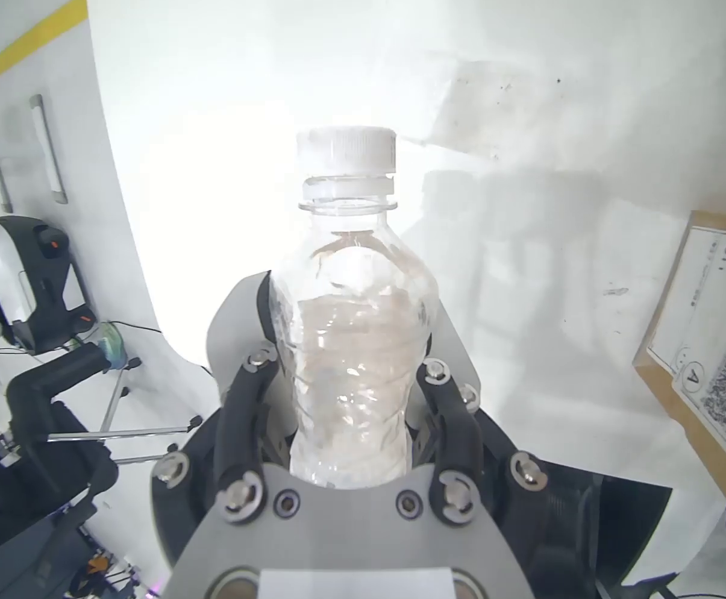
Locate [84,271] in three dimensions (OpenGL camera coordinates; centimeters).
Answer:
(-147.1, 14.9, -139.8)

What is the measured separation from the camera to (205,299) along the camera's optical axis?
0.295 metres

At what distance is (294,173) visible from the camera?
213 millimetres

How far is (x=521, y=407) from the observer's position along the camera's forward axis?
0.222m

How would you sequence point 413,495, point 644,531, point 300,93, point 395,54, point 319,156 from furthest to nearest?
1. point 644,531
2. point 300,93
3. point 395,54
4. point 319,156
5. point 413,495

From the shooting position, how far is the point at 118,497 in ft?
7.539

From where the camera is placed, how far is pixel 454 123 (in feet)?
0.556

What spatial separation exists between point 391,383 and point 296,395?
3.1cm

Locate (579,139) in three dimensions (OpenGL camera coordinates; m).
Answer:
(0.118, 0.087, -0.153)

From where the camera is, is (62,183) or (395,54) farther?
(62,183)

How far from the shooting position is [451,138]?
0.568ft

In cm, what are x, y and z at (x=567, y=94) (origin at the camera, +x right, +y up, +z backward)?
(10.8, 10.8, -14.7)

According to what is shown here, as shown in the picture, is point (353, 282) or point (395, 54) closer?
point (353, 282)

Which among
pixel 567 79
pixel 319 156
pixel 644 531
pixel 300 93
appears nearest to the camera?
pixel 319 156

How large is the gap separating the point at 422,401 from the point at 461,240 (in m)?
0.135

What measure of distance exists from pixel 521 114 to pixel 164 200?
299 mm

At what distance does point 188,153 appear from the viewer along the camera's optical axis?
0.237m

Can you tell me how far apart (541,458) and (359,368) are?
239 millimetres

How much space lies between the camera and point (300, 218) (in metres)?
0.226

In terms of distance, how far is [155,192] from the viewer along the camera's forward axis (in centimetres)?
26.5

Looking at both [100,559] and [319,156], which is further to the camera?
[100,559]

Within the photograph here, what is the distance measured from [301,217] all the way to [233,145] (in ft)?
0.260

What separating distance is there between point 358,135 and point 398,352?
2.57 inches
